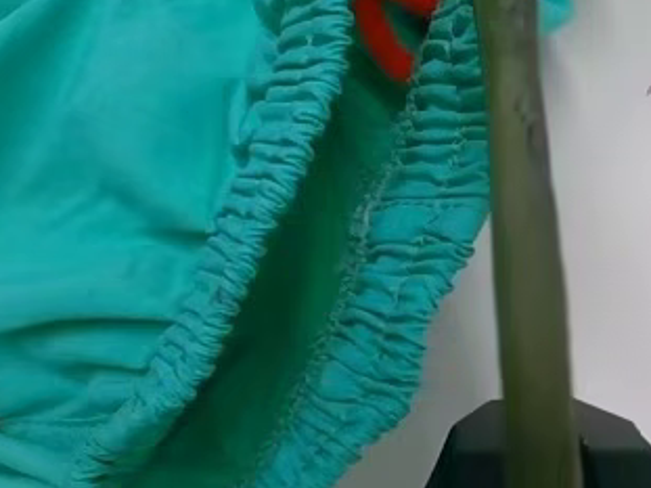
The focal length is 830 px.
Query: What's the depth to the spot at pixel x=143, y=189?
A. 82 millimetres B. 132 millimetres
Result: B
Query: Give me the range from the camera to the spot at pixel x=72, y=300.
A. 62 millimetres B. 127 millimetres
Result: B
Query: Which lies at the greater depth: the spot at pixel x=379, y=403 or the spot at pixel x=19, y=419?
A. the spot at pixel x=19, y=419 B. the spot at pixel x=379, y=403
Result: A
